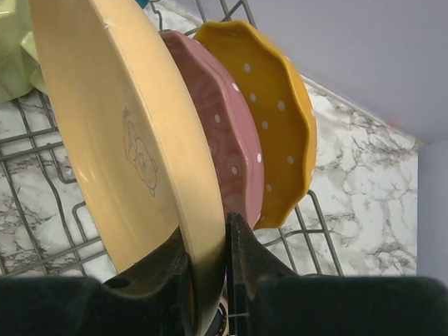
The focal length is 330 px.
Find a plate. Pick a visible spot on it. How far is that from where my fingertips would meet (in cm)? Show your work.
Where the fingertips would meet: pixel (217, 221), depth ~ 14.9 cm
Plate: pixel (267, 79), depth ~ 26.2 cm
Ahead = object depth - fingertip depth = 26.2 - 14.9 = 11.3 cm
Right of the fingertips ~ 3.6 cm
Down from the fingertips ~ -9.9 cm
Total distance = sqrt(ahead**2 + right**2 + down**2) = sqrt(11.3**2 + 3.6**2 + (-9.9)**2) = 15.4 cm
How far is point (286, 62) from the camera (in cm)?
23.1
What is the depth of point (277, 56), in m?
0.23
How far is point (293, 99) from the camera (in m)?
0.24
